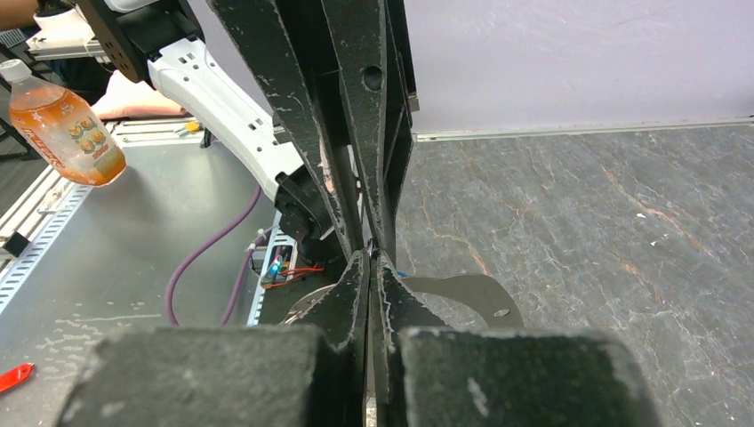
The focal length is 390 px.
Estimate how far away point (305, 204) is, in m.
0.39
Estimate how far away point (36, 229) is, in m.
0.59
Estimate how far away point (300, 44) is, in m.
0.14
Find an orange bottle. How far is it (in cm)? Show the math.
Position in the image: (53, 119)
Opposite edges: (33, 145), (82, 98)
Size in pixels = √((82 − 33)² + (145 − 98)²) = 68 px
Actual size ≈ 10.0 cm
Distance from the camera = focal length × actual size / size in pixels = 390 × 10.0 / 68 = 57.4 cm
